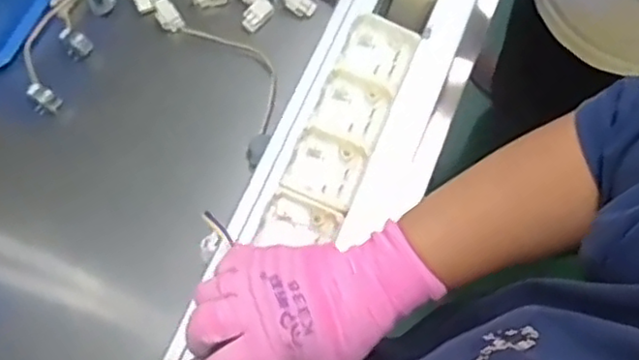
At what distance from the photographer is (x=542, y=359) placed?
0.857 feet

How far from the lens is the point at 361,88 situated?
476 millimetres

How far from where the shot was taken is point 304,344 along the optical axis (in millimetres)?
353

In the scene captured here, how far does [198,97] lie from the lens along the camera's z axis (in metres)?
0.836

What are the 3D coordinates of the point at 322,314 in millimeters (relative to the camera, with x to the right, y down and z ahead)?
(3, 73, 360)

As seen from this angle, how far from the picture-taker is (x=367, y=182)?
0.701 meters

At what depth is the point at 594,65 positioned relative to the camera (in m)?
0.683

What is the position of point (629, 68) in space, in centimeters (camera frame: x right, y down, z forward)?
(32.9, -11.9, 65.9)

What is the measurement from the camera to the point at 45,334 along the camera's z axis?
0.721 m

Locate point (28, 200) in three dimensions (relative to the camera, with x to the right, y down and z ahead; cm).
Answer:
(-37.0, 2.4, 85.8)

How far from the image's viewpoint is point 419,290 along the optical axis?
369 millimetres

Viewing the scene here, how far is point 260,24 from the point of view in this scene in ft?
2.091
